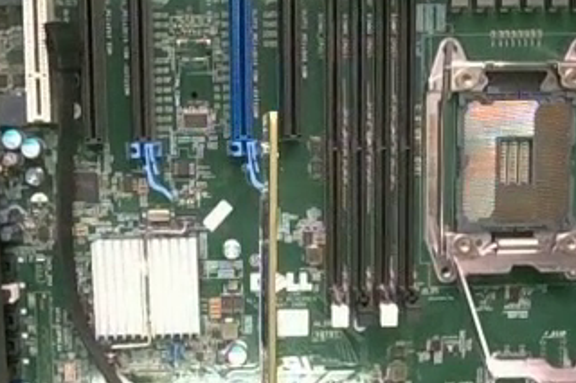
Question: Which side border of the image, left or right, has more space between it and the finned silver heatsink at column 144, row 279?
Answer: Right

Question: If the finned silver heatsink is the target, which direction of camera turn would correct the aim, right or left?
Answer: Left

